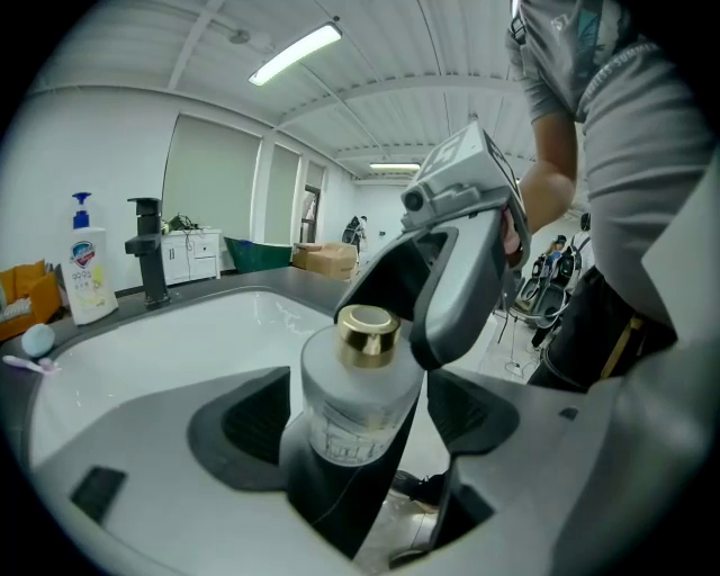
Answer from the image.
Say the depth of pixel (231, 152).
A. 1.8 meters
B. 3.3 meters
A

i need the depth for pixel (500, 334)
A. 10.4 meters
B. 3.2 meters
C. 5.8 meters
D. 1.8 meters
D

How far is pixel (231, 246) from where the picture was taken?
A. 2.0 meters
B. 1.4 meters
A

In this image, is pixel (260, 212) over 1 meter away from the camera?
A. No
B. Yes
B

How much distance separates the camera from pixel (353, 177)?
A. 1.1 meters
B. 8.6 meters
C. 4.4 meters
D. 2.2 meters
C

